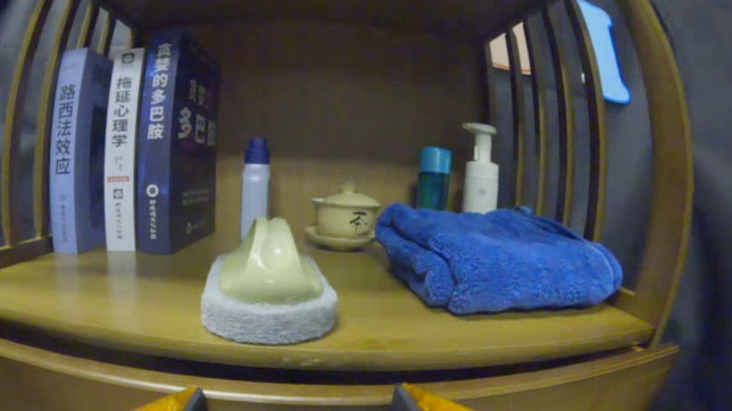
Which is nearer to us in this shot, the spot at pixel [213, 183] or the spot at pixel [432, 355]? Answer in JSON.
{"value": "spot at pixel [432, 355]"}
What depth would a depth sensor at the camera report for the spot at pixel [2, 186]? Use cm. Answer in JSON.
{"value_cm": 21.6}
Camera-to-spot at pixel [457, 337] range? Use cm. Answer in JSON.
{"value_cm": 19.3}
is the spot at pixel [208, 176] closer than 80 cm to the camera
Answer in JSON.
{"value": true}
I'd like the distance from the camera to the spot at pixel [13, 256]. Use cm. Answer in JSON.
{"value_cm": 22.2}
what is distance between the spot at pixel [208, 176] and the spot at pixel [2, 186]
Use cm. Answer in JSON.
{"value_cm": 27.3}
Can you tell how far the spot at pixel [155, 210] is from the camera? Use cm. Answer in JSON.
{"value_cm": 32.9}
